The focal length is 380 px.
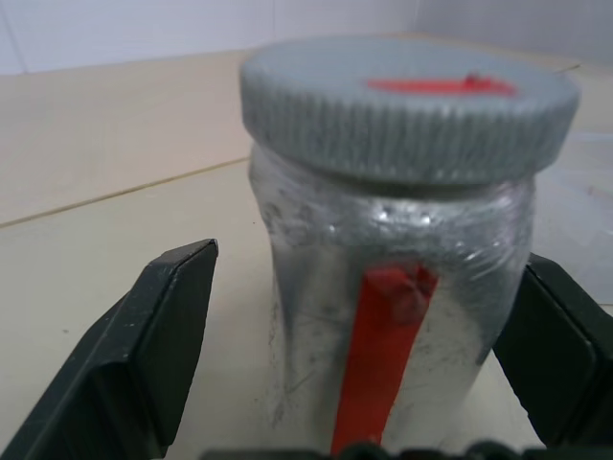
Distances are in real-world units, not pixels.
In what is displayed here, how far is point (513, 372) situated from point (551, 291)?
0.74 inches

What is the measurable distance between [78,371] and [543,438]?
0.261 ft

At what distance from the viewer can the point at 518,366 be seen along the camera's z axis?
74mm

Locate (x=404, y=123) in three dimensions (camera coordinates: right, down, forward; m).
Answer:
(0.012, -0.013, 0.046)

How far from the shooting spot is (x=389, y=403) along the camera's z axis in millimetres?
73

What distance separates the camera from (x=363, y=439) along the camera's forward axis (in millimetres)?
68

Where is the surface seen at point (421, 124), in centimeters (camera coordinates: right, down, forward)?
(1.4, -1.3, 4.6)

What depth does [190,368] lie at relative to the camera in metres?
0.076

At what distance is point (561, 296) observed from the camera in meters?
0.066

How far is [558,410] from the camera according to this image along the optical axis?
64 millimetres

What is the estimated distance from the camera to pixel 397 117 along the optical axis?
0.046m

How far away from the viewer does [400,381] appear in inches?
2.84

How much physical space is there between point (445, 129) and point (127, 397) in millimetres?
61

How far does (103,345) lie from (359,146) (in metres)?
0.049

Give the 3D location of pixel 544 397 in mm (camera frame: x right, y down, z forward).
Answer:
(43, 30, 67)

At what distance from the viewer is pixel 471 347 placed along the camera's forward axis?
0.069 metres
